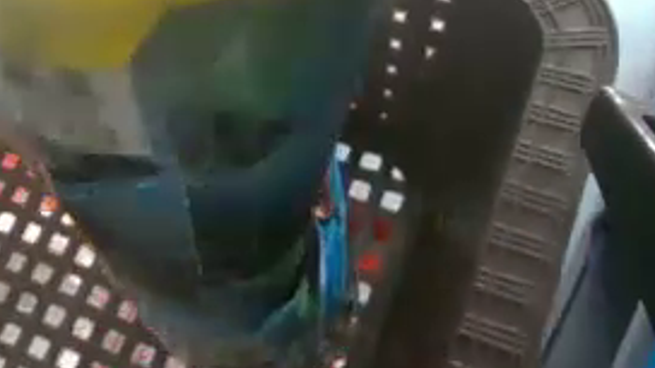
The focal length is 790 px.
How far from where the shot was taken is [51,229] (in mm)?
280

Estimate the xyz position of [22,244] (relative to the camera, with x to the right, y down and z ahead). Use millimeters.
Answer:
(-111, 22, 276)

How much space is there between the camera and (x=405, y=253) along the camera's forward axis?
28.0 centimetres

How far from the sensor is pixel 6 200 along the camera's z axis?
0.284 metres

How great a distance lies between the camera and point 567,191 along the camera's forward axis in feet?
0.637

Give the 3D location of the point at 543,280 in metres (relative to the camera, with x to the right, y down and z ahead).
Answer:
(0.047, 0.021, 0.185)

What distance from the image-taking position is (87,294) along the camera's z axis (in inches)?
10.62

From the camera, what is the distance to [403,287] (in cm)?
27.3

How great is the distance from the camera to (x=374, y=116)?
285 mm

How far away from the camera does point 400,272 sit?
277 millimetres

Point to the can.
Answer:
(193, 73)
